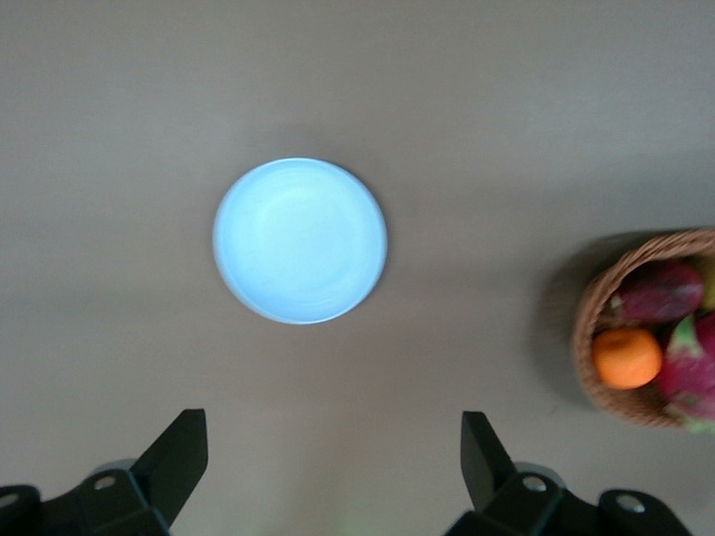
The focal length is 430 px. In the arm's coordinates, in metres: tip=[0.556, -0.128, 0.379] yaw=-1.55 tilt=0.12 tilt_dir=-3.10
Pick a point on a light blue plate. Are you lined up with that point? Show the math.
Light blue plate: pixel (298, 240)
Going straight down, the gripper lands at: (351, 260)
Error right in the image ≈ -0.064 m
Error up in the image ≈ 0.024 m
Image right, in the arm's axes = (cos(yaw), sin(yaw)) = (cos(-1.55), sin(-1.55)) = (0.021, -1.000)
Image up, in the arm's axes = (-sin(yaw), cos(yaw)) = (1.000, 0.021)
Move = error right × image right + error up × image up = -0.064 × (0.021, -1.000) + 0.024 × (1.000, 0.021) = (0.023, 0.065) m
Target = tip + move = (0.556, -0.128) + (0.023, 0.065) = (0.579, -0.063) m
Distance to move = √(0.023² + 0.065²) = 0.069 m
Lined up (within 0.02 m)? 0.069 ≥ 0.02, so no
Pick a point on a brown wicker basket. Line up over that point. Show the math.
Brown wicker basket: pixel (590, 334)
Going straight down, the gripper lands at: (351, 260)
Error right in the image ≈ 0.274 m
Error up in the image ≈ -0.083 m
Image right, in the arm's axes = (cos(yaw), sin(yaw)) = (cos(-1.55), sin(-1.55)) = (0.021, -1.000)
Image up, in the arm's axes = (-sin(yaw), cos(yaw)) = (1.000, 0.021)
Move = error right × image right + error up × image up = 0.274 × (0.021, -1.000) + (-0.083) × (1.000, 0.021) = (-0.077, -0.276) m
Target = tip + move = (0.556, -0.128) + (-0.077, -0.276) = (0.479, -0.404) m
Distance to move = √((-0.077)² + (-0.276)²) = 0.287 m
Lined up before moving (within 0.02 m)? 0.287 ≥ 0.02, so no
